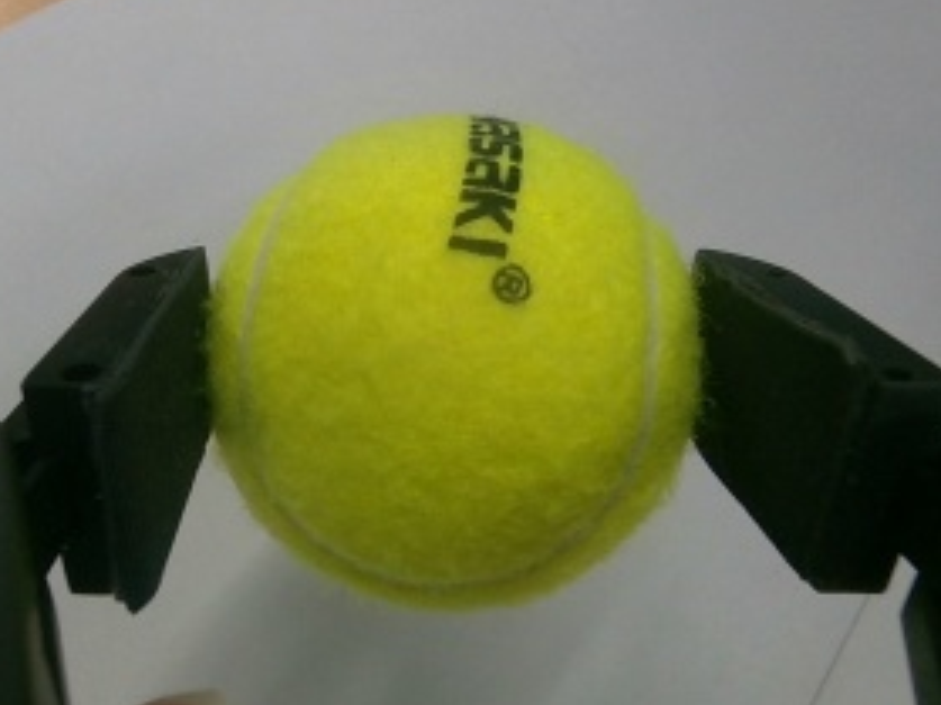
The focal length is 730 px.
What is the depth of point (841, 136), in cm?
25.9
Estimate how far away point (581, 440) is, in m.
0.09
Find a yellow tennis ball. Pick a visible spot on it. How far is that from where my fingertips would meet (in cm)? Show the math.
Where the fingertips would meet: at (433, 332), depth ≈ 10.8 cm
Yellow tennis ball: at (453, 339), depth ≈ 8.6 cm
Ahead = object depth - fingertip depth = 8.6 - 10.8 = -2.2 cm
Right of the fingertips ≈ 0.1 cm
Down from the fingertips ≈ 0.2 cm
Distance = √(ahead² + right² + down²) = √((-2.2)² + 0.1² + 0.2²) = 2.2 cm
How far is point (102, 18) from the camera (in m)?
0.24
